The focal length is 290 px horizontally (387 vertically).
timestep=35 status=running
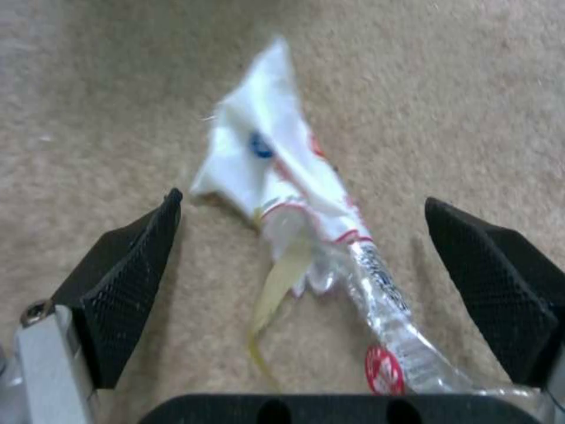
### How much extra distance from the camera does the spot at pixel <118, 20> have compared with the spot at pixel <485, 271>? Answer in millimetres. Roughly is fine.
Approx. 95 millimeters

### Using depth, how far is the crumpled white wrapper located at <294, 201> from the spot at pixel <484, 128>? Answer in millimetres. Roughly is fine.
Approx. 138 millimeters

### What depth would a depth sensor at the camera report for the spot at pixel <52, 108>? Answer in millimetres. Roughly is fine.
Approx. 150 millimeters

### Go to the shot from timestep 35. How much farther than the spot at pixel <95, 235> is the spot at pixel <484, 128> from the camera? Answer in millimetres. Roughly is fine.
Approx. 47 millimeters

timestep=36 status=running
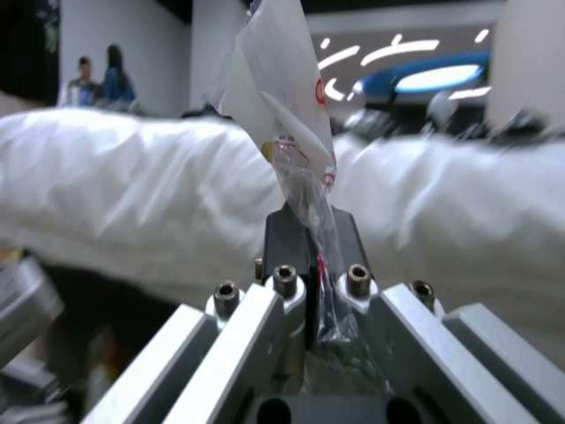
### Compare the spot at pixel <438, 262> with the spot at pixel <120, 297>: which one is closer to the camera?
The spot at pixel <438, 262>

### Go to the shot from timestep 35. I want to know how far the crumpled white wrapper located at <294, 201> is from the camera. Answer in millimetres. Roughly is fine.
Approx. 109 millimeters

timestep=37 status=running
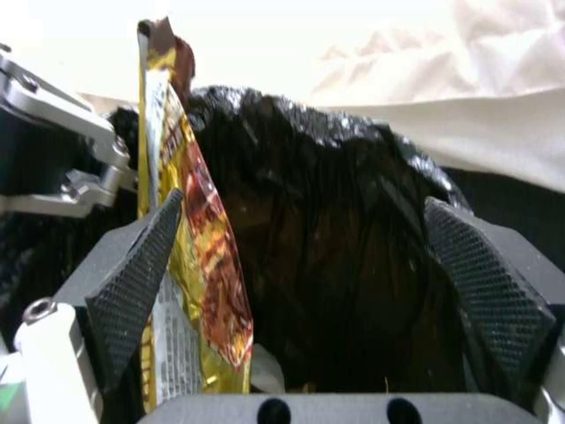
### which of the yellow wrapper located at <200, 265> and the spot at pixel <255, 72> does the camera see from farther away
The spot at pixel <255, 72>

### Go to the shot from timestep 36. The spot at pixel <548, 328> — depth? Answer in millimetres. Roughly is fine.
Approx. 276 millimeters

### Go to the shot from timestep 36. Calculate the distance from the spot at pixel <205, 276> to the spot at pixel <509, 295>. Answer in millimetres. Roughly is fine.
Approx. 388 millimeters

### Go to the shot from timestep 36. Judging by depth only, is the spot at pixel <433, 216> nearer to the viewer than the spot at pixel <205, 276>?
Yes

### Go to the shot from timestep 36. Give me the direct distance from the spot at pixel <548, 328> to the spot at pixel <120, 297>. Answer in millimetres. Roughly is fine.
Approx. 672 millimeters

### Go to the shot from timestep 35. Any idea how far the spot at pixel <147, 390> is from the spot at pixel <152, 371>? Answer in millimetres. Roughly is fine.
Approx. 5 millimeters

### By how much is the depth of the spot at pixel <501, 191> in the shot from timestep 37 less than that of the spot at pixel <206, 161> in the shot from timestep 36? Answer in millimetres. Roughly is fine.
123 millimeters

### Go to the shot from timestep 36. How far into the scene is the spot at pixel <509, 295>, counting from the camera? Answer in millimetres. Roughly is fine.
Approx. 283 millimeters

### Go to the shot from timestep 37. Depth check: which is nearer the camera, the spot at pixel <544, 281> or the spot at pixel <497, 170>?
The spot at pixel <544, 281>

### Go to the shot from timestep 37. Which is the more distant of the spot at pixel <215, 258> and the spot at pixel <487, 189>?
The spot at pixel <487, 189>

